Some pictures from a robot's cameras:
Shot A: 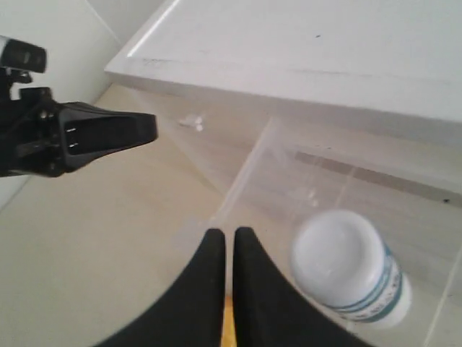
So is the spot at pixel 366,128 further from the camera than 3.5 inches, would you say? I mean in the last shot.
Yep
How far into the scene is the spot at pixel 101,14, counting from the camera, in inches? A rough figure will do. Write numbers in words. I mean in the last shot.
Thirty-three inches
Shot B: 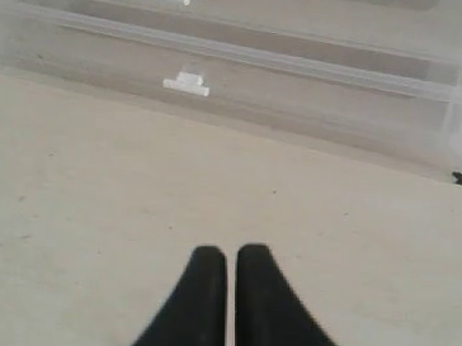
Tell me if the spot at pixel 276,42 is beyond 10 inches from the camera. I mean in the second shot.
Yep
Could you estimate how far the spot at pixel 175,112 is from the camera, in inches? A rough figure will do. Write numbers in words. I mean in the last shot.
Seventeen inches
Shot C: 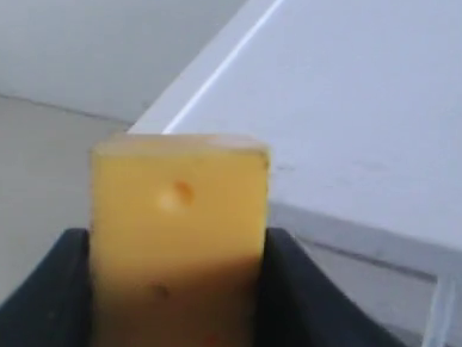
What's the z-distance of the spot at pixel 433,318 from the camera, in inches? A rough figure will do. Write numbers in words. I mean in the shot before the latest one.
Thirteen inches
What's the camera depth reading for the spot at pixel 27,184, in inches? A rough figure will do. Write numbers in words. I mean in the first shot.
Thirty-three inches
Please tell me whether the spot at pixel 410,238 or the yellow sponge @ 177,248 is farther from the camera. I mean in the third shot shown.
The spot at pixel 410,238
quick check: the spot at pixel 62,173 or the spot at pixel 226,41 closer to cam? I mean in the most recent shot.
The spot at pixel 226,41
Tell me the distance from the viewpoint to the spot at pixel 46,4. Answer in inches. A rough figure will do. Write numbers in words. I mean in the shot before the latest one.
Fifteen inches
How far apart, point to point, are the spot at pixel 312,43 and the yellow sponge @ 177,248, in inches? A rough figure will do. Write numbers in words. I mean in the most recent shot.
Nine inches
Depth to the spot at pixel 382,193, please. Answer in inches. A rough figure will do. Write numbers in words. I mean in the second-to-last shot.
Fifteen inches
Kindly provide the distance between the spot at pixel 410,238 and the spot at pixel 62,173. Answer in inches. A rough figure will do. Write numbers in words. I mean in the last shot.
Twenty inches
